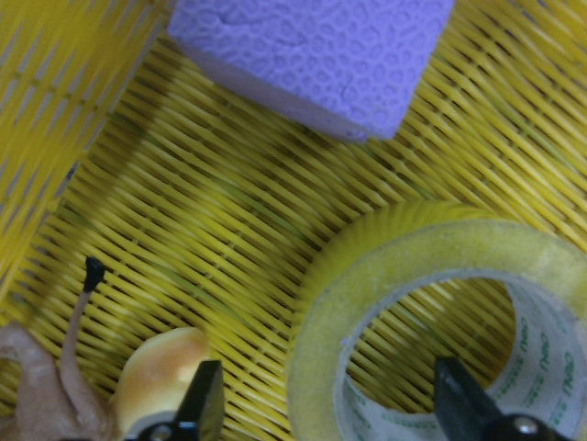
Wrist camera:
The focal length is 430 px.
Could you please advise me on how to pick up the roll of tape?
Please open the jaws wide enough to place one inside the ring and one outside, then close them gently on its wall.
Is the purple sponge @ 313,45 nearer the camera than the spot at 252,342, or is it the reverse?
the purple sponge @ 313,45
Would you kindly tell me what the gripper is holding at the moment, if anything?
The gripper doesn't appear to be holding anything, as its dark jaws are open.
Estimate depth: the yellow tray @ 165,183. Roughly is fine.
approx. 17 cm
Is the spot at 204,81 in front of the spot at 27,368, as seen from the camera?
no
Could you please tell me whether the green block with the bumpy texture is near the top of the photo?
There is a bumpy-textured block near the top, but it is purple rather than green.
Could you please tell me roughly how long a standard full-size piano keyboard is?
About 1.2 metres.
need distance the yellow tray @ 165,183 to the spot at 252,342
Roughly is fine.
approx. 8 cm
